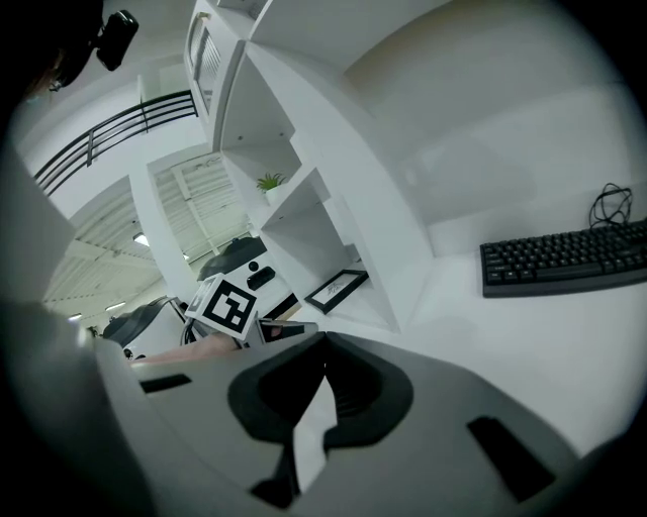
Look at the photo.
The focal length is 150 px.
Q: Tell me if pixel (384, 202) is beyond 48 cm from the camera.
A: No
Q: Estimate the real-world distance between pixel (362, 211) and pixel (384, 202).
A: 5.8 cm
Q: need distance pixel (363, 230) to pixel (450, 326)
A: 16.8 cm
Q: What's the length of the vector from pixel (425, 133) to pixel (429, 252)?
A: 25.9 cm
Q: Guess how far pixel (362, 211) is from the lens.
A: 16.5 cm
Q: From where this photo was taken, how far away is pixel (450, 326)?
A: 15.5 cm
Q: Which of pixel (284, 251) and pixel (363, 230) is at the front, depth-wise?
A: Pixel (363, 230)
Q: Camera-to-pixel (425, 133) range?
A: 23.5 cm
